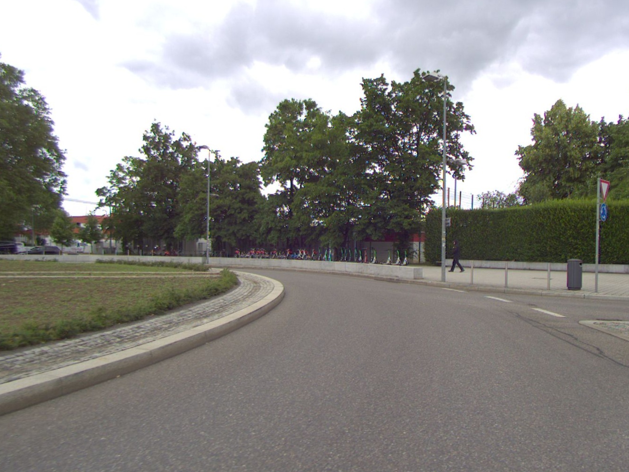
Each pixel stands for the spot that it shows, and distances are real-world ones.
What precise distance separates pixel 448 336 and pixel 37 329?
5789 mm

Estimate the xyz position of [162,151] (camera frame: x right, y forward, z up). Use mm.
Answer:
(-19744, 61453, 10526)

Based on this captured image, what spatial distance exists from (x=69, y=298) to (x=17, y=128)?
49.8 m

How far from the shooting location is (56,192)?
59.5 metres

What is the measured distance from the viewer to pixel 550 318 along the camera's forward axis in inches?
367

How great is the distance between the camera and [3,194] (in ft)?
151

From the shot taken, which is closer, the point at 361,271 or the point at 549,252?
the point at 361,271

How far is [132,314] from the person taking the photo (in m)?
7.50

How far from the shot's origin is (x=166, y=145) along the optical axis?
58890mm

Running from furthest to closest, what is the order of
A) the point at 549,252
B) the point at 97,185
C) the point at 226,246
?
the point at 97,185 > the point at 226,246 > the point at 549,252

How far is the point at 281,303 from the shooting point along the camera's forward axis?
409 inches

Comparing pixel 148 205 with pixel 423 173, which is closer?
pixel 423 173

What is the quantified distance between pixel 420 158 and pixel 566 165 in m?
14.7

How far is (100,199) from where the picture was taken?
6613 cm

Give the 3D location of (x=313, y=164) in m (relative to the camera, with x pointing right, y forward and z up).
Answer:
(-0.11, 39.38, 5.80)

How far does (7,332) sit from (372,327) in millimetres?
5218

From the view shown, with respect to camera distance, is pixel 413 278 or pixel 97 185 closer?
pixel 413 278

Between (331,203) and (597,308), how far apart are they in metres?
31.0

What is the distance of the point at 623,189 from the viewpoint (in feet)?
92.8

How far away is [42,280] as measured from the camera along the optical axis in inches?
429

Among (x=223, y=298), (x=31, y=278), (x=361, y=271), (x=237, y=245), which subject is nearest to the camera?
(x=223, y=298)

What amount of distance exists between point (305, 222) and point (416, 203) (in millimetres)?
10110

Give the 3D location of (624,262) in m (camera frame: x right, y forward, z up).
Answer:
(17.13, 24.98, -1.38)
